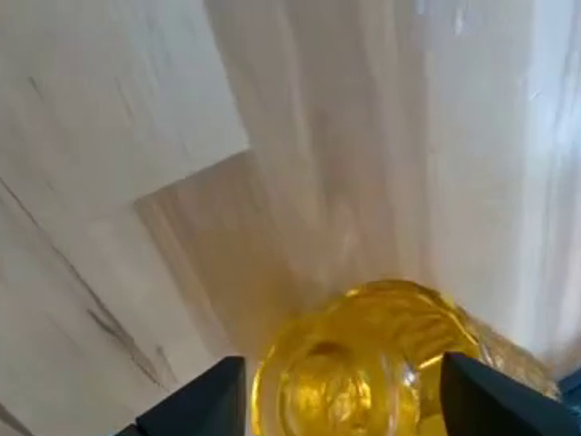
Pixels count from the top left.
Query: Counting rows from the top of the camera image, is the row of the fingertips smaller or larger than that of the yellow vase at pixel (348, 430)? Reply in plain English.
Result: The row number is smaller for the fingertips.
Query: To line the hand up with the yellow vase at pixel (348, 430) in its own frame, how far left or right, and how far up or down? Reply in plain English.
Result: Aligning the claw with the yellow vase at pixel (348, 430) in the tool frame takes 0.002 m right and 0.024 m down.
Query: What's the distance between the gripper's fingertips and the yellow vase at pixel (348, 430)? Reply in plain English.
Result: Distance from the claw tips to the yellow vase at pixel (348, 430) is estimated at 0.028 m.
